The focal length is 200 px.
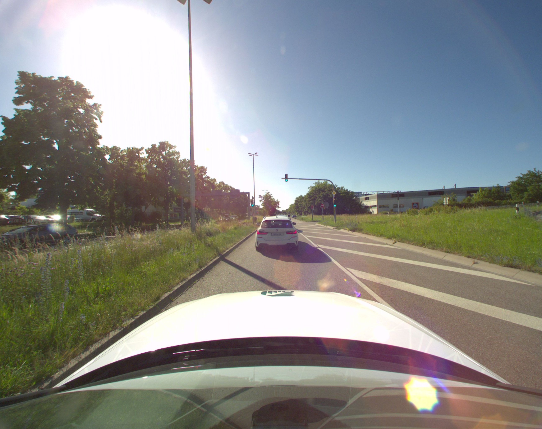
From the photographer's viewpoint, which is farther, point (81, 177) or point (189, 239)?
point (81, 177)

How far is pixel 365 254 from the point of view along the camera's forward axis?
7.54 m

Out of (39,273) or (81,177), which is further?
(81,177)

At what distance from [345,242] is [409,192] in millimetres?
74773

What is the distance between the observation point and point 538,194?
1720 inches

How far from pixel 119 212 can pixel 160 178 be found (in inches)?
635

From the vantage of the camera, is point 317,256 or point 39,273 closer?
point 39,273

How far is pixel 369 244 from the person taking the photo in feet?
32.2

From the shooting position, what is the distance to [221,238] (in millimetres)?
10387

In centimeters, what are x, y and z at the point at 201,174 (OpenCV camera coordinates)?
(-2238, -1174, 6177)

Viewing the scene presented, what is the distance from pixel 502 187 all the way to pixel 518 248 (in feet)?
281

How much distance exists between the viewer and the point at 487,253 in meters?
6.06

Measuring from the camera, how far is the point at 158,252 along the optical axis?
20.5 feet

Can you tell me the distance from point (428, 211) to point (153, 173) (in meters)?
38.9

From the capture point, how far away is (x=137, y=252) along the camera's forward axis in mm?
5600

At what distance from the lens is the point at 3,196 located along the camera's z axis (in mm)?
18694

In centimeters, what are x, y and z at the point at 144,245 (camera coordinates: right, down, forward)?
(-391, 95, 607)

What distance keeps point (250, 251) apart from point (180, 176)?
38.0 meters

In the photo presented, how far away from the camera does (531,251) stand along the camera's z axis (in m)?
5.67

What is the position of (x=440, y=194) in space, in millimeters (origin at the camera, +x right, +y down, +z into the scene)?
(54232, -6159, 66533)

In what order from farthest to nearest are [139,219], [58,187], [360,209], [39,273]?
[360,209] > [139,219] > [58,187] > [39,273]

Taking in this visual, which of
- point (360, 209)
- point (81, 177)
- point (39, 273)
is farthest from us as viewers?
point (360, 209)

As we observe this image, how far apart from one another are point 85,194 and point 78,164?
17.8 feet
